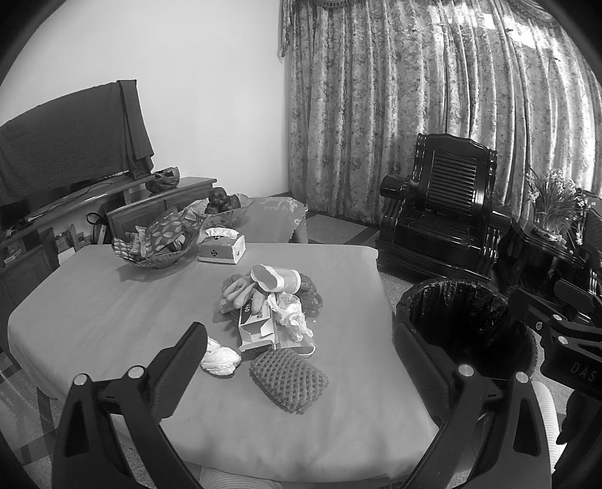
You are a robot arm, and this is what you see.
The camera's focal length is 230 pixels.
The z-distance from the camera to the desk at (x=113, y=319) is 38.2 cm.
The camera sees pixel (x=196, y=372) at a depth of 30.6 cm.
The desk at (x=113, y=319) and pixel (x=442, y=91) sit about 240.4 cm from each other.
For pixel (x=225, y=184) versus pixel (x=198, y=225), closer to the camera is pixel (x=198, y=225).
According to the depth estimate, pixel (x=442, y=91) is 128.9 cm from the camera.
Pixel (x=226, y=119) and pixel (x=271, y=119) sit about 61.6 cm from each other.
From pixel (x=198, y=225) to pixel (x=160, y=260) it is 16.1 cm.
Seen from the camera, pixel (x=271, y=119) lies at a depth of 224.3 cm.
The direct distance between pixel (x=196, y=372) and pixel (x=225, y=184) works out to 205.5 cm.
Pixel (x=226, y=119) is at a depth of 181.0 cm.
